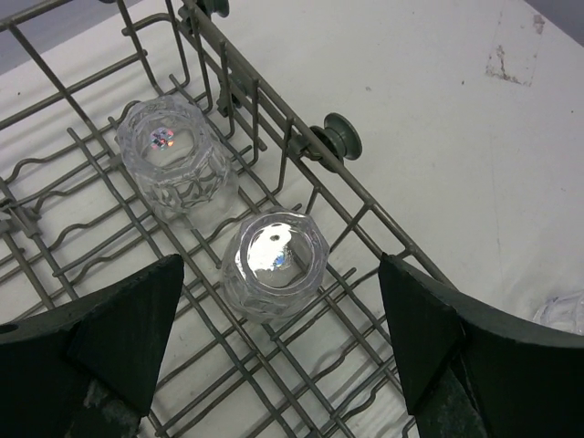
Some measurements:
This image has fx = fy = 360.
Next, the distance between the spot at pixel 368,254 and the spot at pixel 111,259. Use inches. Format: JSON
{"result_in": 6.9}
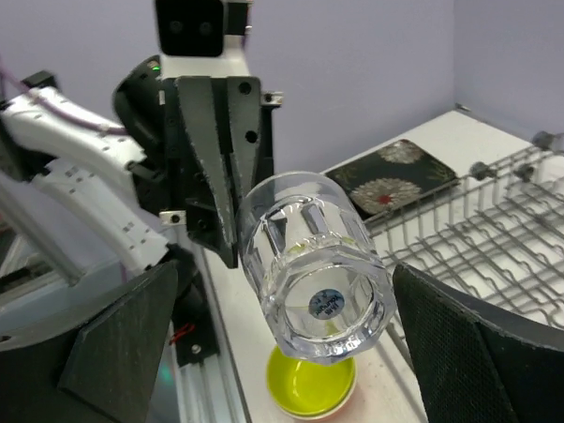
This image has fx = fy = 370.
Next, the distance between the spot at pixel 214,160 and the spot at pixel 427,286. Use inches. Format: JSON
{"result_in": 5.2}
